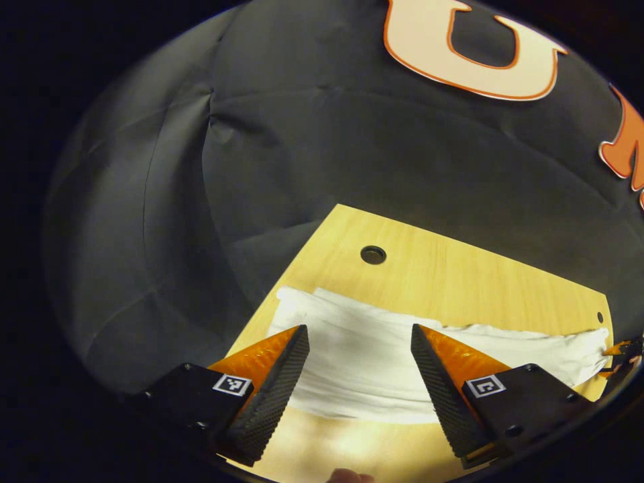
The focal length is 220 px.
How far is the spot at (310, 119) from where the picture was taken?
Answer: 370 millimeters
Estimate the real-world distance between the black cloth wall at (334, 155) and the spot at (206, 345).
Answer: 823 millimeters
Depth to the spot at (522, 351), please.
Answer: 223 millimeters
